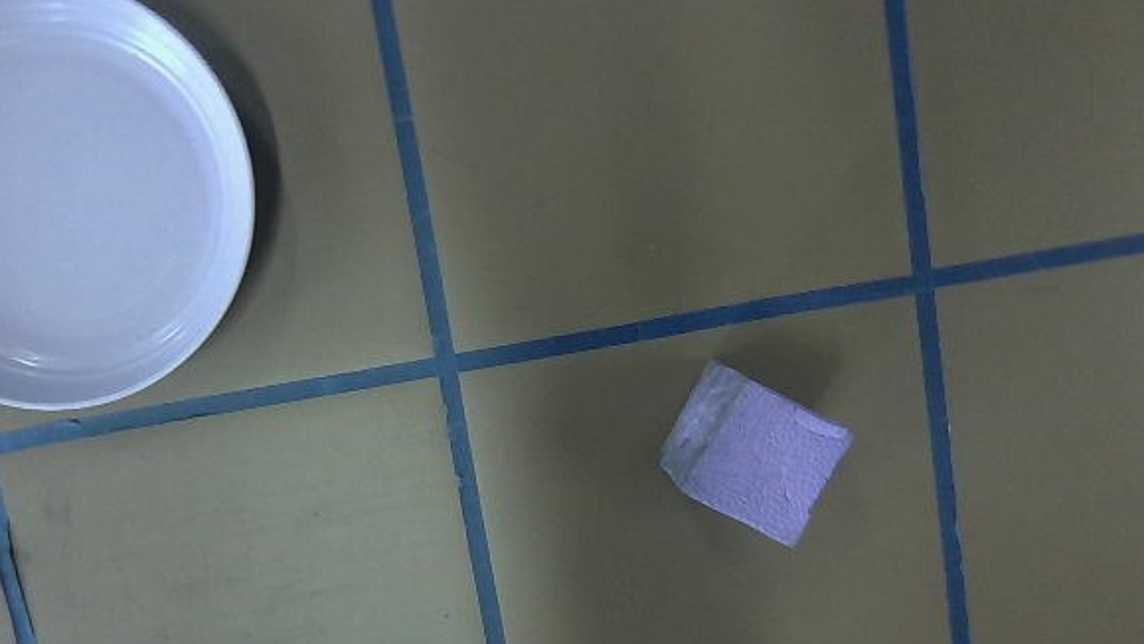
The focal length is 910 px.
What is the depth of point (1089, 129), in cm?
44.4
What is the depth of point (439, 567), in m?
0.470
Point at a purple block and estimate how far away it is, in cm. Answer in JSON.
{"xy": [745, 453], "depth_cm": 40.0}
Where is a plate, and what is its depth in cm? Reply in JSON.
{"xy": [66, 186], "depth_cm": 44.2}
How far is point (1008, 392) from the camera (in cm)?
46.0
